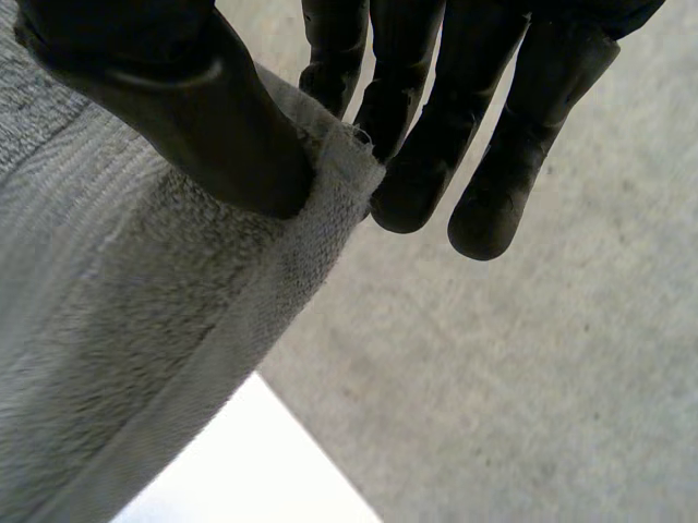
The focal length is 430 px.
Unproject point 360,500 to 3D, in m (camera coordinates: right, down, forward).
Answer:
(0.026, 0.418, 0.733)

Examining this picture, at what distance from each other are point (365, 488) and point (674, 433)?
48.2 cm

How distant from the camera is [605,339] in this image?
640mm

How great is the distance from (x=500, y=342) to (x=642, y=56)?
47.3 cm

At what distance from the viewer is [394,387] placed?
726mm

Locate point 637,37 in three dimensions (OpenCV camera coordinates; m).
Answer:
(0.425, -0.321, 0.619)

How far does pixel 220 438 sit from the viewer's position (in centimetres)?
61.3

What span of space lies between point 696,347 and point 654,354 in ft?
0.173

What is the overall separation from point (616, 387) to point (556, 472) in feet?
0.531

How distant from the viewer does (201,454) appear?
571 mm

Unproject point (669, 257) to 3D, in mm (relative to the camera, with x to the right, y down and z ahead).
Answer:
(469, 0, 615)

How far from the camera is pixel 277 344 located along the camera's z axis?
0.782 m

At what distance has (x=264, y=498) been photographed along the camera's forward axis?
1.932ft

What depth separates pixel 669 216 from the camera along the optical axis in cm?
61.4

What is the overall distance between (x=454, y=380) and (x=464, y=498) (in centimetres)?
19.5

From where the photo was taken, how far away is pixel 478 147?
26.96 inches

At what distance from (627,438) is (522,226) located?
1.155 ft

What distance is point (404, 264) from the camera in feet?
2.354
